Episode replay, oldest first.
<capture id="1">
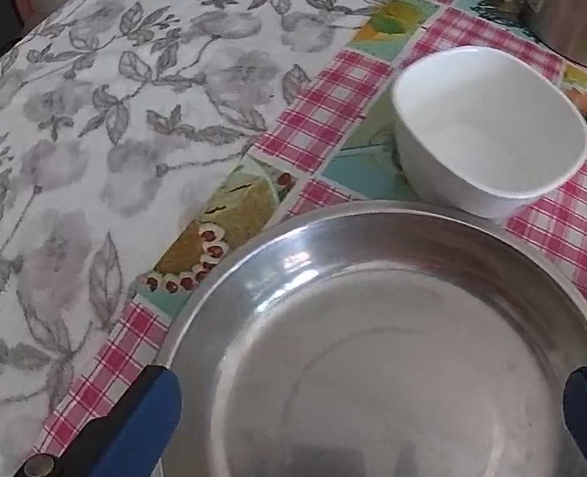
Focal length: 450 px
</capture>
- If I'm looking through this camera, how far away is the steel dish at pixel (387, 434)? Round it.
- 0.20 metres
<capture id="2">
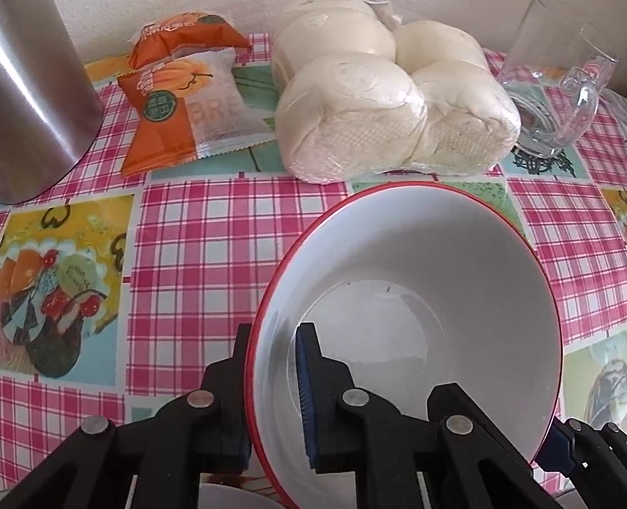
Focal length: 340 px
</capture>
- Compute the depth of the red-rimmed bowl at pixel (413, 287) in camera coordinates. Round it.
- 0.15 metres
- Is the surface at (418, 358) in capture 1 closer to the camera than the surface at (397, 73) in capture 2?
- no
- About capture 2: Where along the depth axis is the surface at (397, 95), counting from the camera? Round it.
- 0.14 metres
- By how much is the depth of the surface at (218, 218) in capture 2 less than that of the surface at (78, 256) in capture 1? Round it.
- 0.08 metres
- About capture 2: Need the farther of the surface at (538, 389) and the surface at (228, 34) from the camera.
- the surface at (228, 34)
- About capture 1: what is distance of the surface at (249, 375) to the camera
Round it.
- 0.22 metres
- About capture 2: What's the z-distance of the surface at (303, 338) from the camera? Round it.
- 0.11 metres
